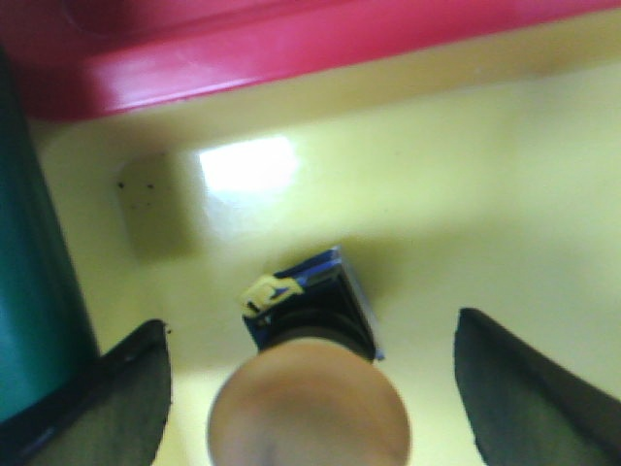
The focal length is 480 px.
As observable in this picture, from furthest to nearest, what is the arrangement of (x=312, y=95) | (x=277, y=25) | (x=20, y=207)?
(x=312, y=95)
(x=277, y=25)
(x=20, y=207)

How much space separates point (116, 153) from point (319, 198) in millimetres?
65

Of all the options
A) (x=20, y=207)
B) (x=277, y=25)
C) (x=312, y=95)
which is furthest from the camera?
(x=312, y=95)

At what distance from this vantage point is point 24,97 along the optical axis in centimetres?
11.8

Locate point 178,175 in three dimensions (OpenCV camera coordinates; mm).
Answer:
(-42, -15, 154)

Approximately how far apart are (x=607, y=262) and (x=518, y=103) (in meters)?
0.059

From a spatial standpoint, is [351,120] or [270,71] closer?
[270,71]

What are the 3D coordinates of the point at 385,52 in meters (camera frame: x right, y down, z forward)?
(0.019, -0.040, 0.115)

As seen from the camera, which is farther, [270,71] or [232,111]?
[232,111]

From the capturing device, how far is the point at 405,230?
155 mm

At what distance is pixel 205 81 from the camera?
0.118 meters

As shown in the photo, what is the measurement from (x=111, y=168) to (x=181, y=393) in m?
0.082

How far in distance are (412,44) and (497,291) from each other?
8.7 cm

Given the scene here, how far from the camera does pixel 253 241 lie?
6.23 inches

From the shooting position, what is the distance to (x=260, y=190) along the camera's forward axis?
0.154 metres

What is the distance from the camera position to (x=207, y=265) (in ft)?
0.527

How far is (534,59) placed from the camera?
0.447ft

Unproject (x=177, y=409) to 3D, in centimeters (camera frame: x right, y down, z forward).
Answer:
(-4.7, 6.7, 17.3)

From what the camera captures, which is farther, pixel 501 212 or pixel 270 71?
pixel 501 212

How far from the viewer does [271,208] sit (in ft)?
0.510

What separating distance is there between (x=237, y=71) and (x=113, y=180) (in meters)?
0.063

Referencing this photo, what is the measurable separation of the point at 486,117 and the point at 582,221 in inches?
1.79

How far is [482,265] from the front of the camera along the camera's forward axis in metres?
0.156
